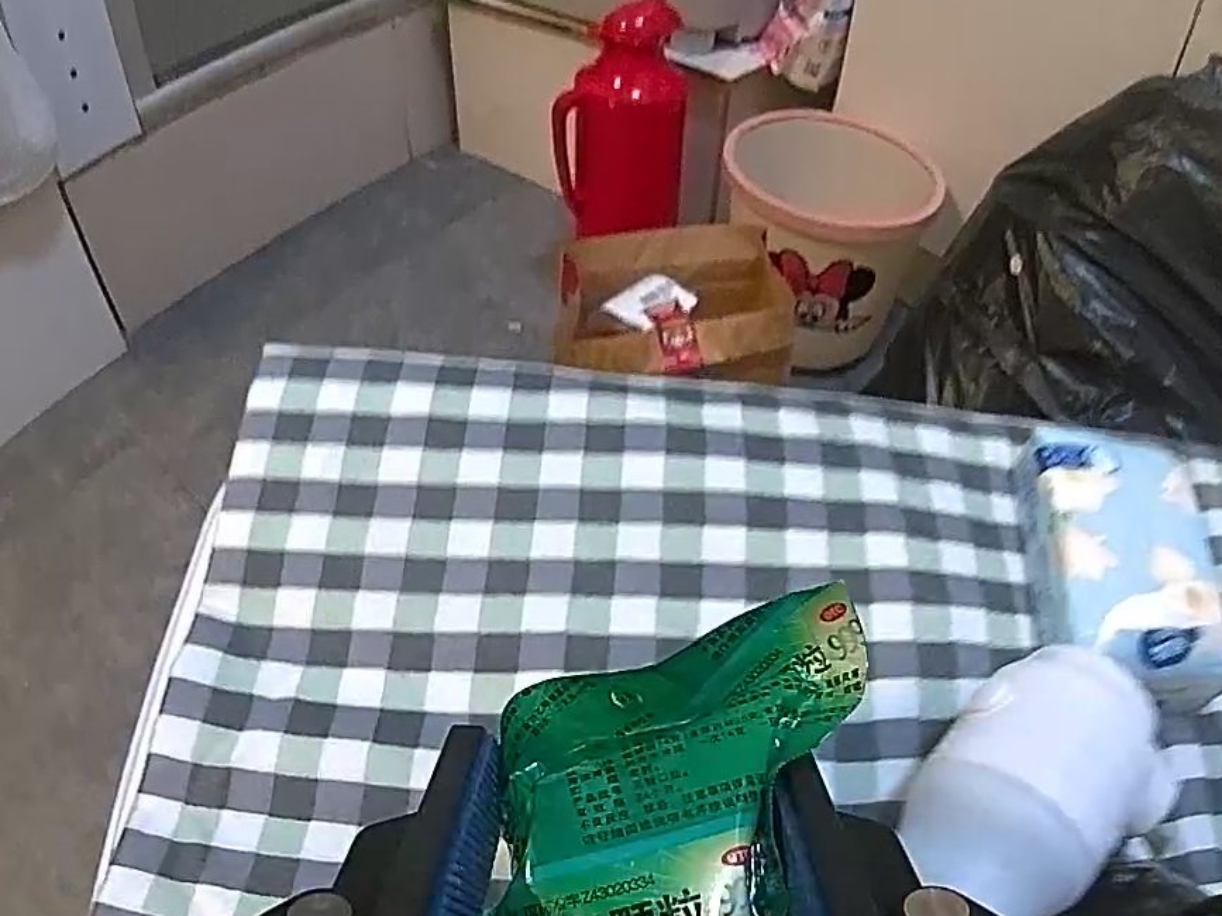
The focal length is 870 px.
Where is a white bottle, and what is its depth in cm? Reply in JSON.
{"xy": [1049, 770], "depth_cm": 14.0}
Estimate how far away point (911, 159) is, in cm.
86.9
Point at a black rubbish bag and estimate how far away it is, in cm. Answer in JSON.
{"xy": [1143, 279], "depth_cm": 63.5}
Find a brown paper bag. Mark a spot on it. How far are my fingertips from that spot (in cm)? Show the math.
Where the fingertips would meet: at (619, 758), depth ≈ 13.1 cm
Brown paper bag: at (743, 317), depth ≈ 66.4 cm
Ahead = object depth - fingertip depth = 66.4 - 13.1 = 53.3 cm
Right of the fingertips ≈ 9.6 cm
Down from the fingertips ≈ -20.2 cm
Distance = √(ahead² + right² + down²) = √(53.3² + 9.6² + (-20.2)²) = 57.8 cm
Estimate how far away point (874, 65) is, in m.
0.838
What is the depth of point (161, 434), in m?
0.916
